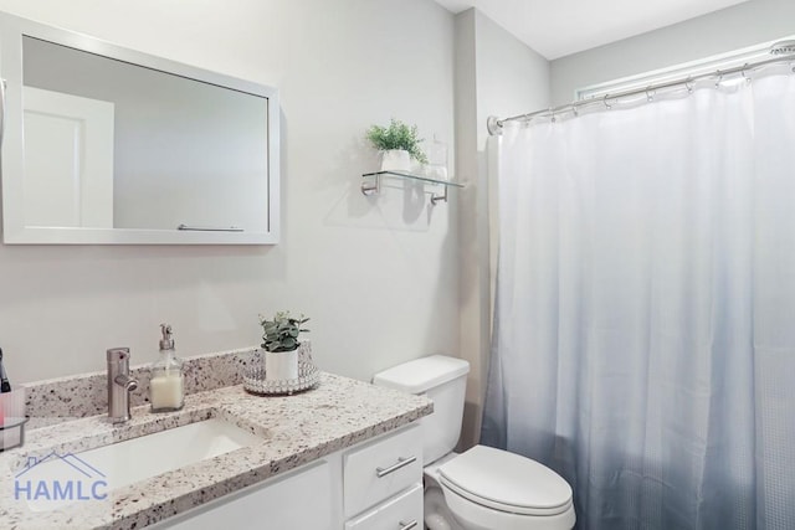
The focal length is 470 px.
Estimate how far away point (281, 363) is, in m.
1.323
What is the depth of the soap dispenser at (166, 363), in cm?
118.5
